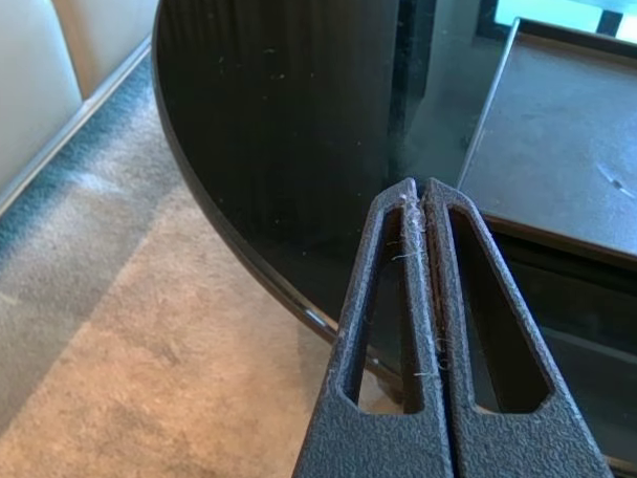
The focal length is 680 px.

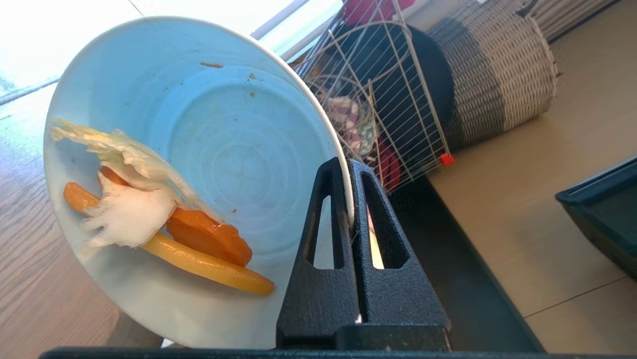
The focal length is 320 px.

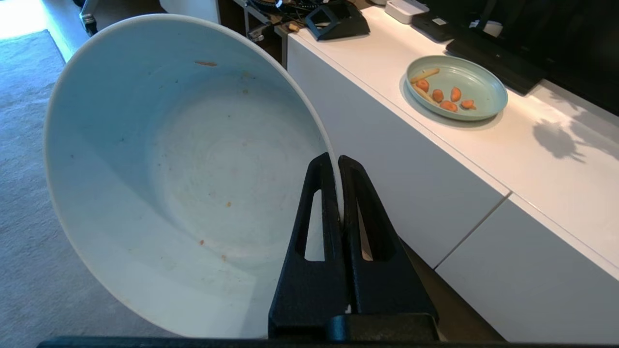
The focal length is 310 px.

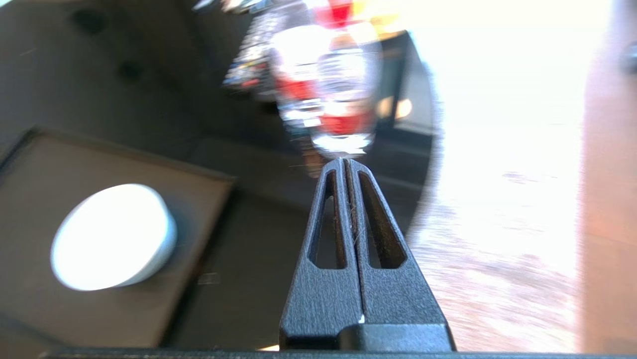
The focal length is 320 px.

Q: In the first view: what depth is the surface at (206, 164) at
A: The surface at (206, 164) sits about 49.3 centimeters away.
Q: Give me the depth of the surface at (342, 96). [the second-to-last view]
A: The depth is 68.3 centimeters.
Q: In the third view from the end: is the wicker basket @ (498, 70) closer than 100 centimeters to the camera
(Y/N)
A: Y
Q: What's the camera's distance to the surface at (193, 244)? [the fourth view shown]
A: It's 38.8 centimeters away.
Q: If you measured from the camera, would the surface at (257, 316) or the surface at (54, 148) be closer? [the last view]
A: the surface at (257, 316)
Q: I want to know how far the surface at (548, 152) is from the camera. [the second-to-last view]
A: The camera is 54.9 centimeters from the surface at (548, 152).
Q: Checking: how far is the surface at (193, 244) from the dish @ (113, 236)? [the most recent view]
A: About 10.1 centimeters apart.
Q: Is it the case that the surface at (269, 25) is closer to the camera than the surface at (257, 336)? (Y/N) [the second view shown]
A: N
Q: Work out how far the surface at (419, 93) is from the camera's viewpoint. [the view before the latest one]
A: About 60.0 centimeters.
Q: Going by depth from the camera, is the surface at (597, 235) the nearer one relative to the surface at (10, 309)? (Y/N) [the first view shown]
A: Y
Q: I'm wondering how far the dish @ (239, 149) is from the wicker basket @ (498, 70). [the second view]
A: Around 85.9 centimeters, point to point.
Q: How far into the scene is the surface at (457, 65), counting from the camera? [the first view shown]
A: Roughly 57.5 centimeters from the viewpoint.
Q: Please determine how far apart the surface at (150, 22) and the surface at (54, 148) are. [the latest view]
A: About 30.7 centimeters.
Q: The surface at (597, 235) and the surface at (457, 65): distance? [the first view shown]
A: ~20.1 centimeters
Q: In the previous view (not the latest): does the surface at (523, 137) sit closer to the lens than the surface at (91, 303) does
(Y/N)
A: Y
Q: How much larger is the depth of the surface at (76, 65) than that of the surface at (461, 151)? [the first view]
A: I'd say 47.0 centimeters.
